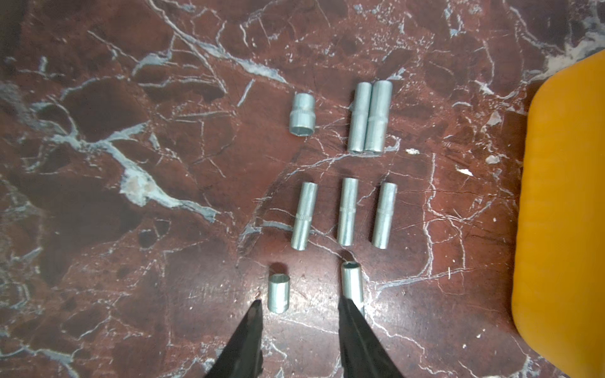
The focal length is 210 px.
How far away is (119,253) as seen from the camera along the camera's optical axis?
144 millimetres

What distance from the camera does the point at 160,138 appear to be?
0.146 metres

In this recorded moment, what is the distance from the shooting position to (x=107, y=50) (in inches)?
5.54

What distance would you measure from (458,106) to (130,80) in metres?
0.246

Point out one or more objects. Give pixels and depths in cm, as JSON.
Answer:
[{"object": "short socket", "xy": [278, 292], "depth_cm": 14.4}]

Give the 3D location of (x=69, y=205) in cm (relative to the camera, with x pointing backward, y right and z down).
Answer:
(-13.9, -15.4, 1.1)

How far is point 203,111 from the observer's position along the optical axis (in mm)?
149

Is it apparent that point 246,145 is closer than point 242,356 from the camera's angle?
No

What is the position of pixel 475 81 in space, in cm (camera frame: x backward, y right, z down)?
(-17.5, 14.3, -8.3)

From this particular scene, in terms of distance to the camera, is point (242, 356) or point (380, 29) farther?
point (380, 29)

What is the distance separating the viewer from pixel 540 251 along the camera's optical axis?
0.156 metres

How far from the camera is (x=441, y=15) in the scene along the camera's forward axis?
0.170 m

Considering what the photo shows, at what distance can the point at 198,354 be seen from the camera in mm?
151

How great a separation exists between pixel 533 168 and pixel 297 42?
0.204m

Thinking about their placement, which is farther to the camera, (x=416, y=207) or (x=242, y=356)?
(x=416, y=207)

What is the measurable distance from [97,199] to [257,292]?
12.4cm

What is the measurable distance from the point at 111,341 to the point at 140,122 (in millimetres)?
141

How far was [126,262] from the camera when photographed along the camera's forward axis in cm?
14.4
